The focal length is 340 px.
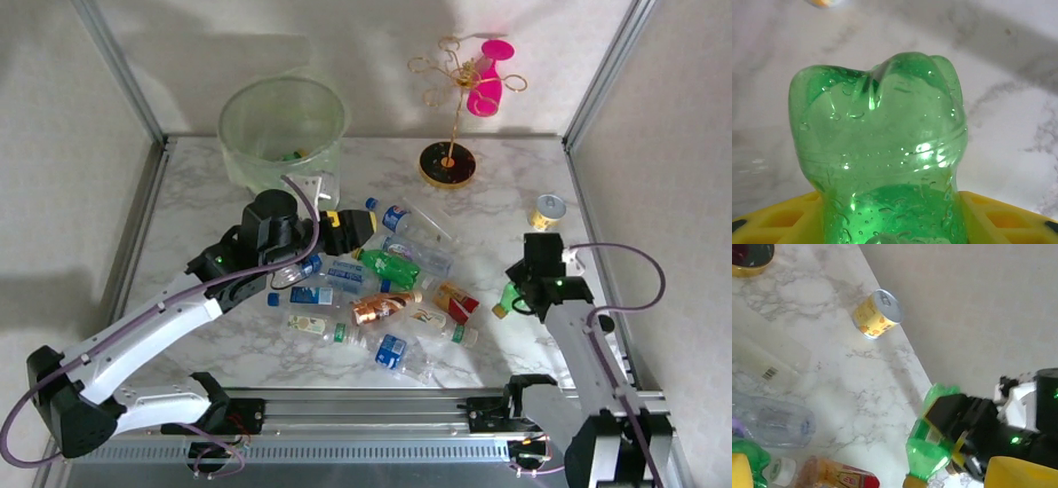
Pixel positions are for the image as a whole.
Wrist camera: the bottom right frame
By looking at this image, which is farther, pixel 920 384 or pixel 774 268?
pixel 920 384

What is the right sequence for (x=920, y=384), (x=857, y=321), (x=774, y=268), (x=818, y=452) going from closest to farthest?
1. (x=818, y=452)
2. (x=774, y=268)
3. (x=857, y=321)
4. (x=920, y=384)

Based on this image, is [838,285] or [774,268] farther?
[838,285]

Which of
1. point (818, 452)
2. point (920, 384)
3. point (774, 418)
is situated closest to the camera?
point (774, 418)

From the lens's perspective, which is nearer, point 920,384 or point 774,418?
point 774,418

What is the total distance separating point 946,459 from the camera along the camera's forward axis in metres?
0.44

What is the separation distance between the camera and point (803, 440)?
397 mm

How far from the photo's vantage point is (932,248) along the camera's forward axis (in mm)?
750

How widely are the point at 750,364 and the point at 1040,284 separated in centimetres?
52.2

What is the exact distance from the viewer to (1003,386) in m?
0.46

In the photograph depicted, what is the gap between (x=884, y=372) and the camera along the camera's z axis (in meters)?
0.63

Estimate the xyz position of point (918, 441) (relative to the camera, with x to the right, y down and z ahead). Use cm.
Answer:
(2.9, 9.9, 44.6)

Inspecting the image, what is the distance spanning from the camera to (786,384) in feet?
1.53

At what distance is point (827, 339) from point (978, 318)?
32.7cm

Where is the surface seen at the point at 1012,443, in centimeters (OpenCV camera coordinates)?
(12.6, 8.4, 37.6)

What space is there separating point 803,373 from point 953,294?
1.292 feet

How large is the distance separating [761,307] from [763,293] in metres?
0.03

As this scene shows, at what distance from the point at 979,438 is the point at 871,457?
0.18m

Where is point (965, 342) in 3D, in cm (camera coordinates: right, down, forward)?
(15.0, -5.1, 74.2)

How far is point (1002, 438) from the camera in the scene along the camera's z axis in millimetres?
387

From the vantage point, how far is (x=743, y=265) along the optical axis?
48.2 cm

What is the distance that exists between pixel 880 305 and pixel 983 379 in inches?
10.93

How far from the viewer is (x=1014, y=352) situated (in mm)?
687
